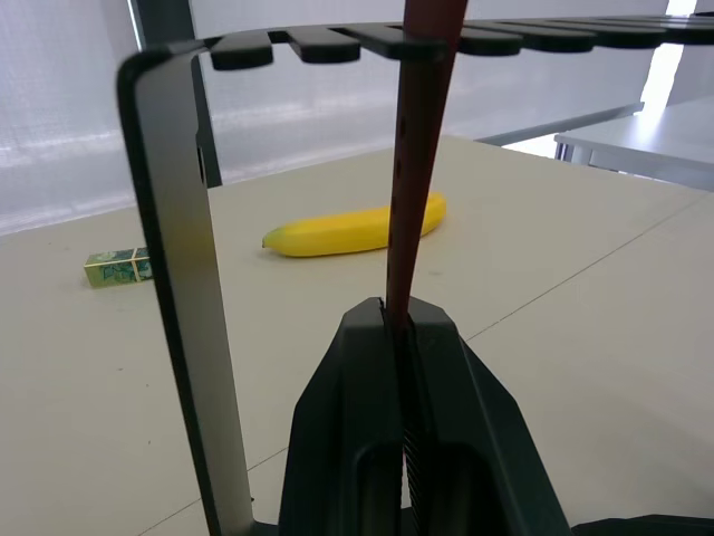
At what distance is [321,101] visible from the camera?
0.735 metres

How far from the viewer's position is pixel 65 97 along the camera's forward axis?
0.550 m

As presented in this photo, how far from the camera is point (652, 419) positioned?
0.214 meters

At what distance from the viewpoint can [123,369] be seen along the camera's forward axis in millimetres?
259

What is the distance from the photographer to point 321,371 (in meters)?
0.071

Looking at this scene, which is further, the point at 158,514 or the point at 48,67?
the point at 48,67

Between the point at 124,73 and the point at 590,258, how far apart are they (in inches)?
15.25

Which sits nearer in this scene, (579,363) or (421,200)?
(421,200)

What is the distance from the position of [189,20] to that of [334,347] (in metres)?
0.622

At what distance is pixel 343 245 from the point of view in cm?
37.0

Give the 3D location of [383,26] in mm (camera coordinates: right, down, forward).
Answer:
(5, -36, 65)

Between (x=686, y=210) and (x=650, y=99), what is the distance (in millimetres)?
1108

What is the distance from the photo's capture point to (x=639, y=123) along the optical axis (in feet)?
3.354

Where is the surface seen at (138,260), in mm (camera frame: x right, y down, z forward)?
(-164, -8, 342)

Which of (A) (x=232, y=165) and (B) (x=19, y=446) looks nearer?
(B) (x=19, y=446)

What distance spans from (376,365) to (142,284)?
325mm

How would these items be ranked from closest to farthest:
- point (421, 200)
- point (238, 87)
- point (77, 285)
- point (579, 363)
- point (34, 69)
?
point (421, 200) < point (579, 363) < point (77, 285) < point (34, 69) < point (238, 87)

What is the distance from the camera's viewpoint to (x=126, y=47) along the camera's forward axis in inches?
22.39

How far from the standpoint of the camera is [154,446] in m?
0.209

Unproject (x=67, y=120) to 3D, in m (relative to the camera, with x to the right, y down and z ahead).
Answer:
(-0.361, -0.194, 0.559)

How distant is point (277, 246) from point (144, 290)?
10.8cm

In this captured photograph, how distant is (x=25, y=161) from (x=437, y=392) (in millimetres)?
659

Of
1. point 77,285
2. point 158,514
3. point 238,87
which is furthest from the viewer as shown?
point 238,87
